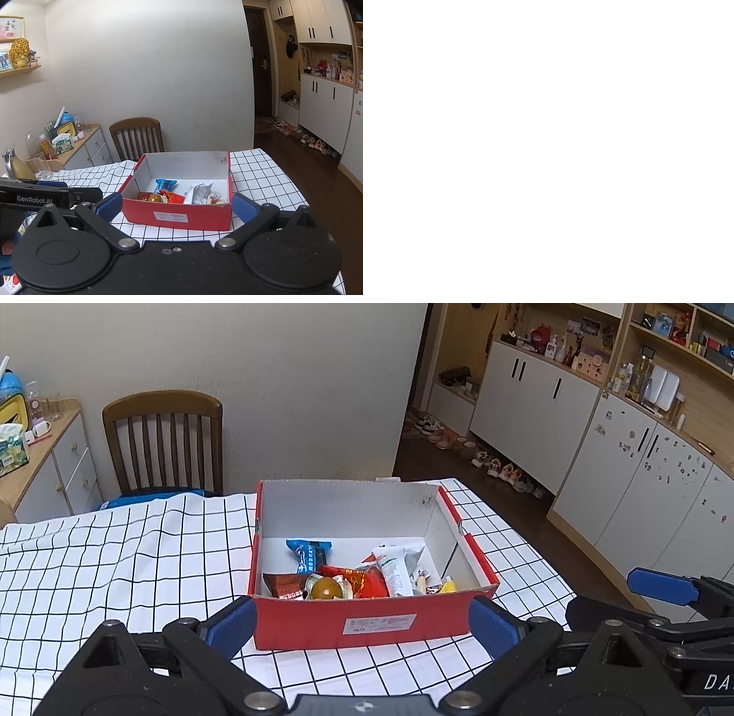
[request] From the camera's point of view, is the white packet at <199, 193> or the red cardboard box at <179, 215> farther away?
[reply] Between the red cardboard box at <179, 215> and the white packet at <199, 193>, the object deeper in the scene is the white packet.
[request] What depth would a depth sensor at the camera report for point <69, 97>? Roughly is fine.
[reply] Along the camera's viewing axis, point <69, 97> is 115 cm out.
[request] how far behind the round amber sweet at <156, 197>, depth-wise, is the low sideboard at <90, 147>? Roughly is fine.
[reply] Behind the round amber sweet at <156, 197>, at a greater camera distance, sits the low sideboard at <90, 147>, by 68 cm.
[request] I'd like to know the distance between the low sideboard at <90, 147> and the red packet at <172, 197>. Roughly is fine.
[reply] The estimated distance from the red packet at <172, 197> to the low sideboard at <90, 147> is 93 cm.
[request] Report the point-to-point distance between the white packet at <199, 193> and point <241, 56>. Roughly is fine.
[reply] The distance of the white packet at <199, 193> from point <241, 56> is about 111 cm.
